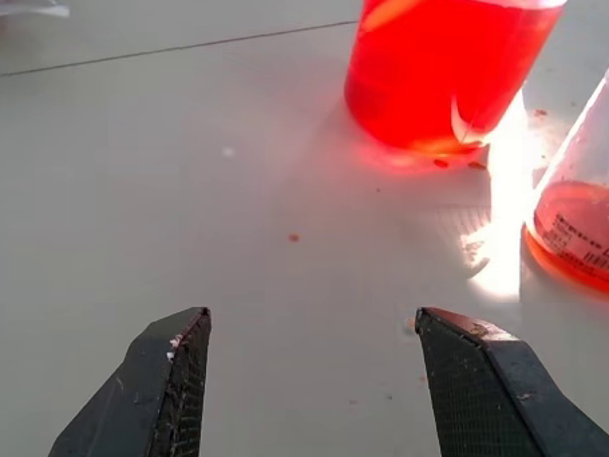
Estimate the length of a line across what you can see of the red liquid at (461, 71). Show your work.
Physical size ≈ 8.0 cm
Endpoints: (356, 44), (520, 87)
Size in the image = √((520 − 356)² + (87 − 44)²) = 170 px
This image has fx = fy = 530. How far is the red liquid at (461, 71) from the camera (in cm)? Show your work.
Distance from the camera = focal length × physical size / size in the image = 530 × 8.0 / 170 = 24.9 cm
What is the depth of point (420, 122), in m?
0.250
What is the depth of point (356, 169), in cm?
25.0
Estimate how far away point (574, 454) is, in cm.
6.1
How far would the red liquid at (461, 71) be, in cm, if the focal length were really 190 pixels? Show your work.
Distance from the camera = focal length × physical size / size in the image = 190 × 8.0 / 170 = 8.9 cm
